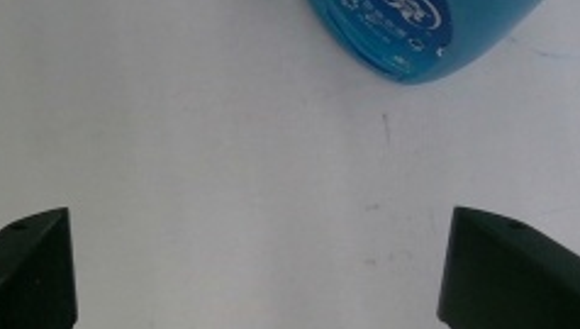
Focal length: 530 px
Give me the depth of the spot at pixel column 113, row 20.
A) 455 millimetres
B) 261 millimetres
B
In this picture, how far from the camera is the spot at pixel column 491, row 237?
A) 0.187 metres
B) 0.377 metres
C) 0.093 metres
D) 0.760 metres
C
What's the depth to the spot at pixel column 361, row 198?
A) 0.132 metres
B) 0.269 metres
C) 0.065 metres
B
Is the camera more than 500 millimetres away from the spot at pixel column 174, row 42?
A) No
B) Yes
A
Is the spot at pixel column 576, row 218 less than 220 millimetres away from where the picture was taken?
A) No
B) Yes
A
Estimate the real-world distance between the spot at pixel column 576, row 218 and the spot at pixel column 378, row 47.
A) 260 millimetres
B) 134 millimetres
B
